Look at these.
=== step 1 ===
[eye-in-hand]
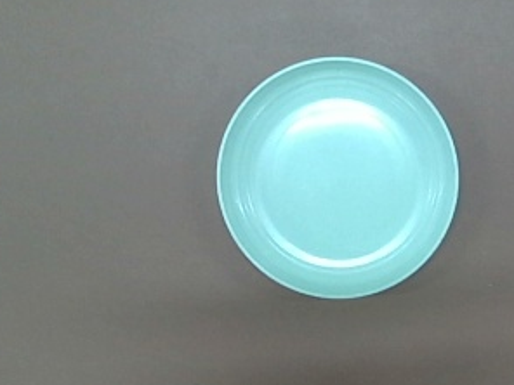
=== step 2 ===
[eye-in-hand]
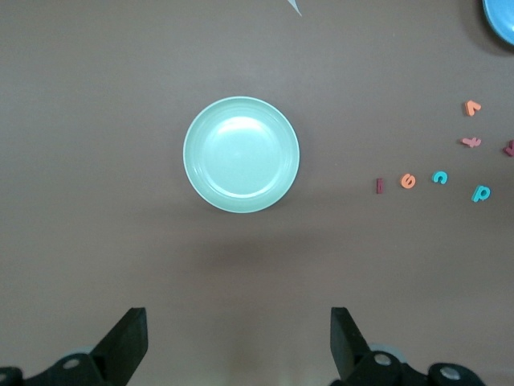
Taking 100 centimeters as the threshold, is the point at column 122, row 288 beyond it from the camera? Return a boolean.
False
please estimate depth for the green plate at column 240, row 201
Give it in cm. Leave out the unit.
55.5
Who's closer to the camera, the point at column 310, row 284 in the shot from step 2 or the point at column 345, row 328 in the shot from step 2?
point at column 345, row 328 in the shot from step 2
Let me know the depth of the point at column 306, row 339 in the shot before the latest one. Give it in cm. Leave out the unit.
58.9
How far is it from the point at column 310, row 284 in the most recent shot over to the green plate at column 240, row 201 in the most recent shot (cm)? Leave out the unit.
21.4
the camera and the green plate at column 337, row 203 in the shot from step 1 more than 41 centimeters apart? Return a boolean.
True
